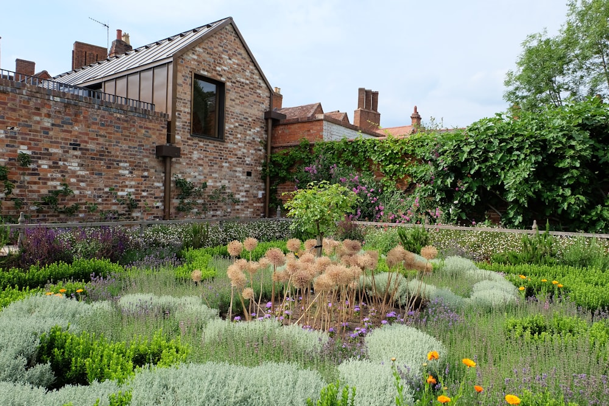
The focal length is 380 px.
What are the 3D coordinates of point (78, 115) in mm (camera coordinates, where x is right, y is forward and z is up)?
(-4904, 8180, 1893)

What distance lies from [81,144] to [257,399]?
8.24 meters

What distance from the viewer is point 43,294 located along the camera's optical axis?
3.65 metres

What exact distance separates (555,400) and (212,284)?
11.6 ft

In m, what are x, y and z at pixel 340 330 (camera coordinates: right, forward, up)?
(0.34, 3.56, -1.20)

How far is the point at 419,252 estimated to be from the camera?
22.4 feet

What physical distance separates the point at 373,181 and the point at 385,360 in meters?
8.14

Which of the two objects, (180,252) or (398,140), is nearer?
(180,252)

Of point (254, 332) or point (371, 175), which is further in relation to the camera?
point (371, 175)

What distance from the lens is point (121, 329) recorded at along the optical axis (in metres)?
3.05

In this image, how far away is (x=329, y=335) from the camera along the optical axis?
11.2 ft

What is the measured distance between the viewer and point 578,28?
18.3m

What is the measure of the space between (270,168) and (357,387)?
10.4 metres

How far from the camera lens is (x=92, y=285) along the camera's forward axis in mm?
4293

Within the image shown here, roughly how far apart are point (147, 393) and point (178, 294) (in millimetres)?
2597

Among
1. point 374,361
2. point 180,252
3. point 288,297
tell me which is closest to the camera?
point 374,361

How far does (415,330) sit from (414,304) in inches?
52.8

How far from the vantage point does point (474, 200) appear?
27.5ft

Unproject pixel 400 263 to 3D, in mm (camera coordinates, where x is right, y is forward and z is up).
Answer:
(1039, 4078, -653)

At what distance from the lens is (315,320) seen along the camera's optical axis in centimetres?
331

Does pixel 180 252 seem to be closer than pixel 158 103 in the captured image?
Yes

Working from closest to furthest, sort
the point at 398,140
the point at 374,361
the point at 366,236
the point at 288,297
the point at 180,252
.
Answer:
the point at 374,361
the point at 288,297
the point at 180,252
the point at 366,236
the point at 398,140

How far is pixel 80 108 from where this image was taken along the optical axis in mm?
8180
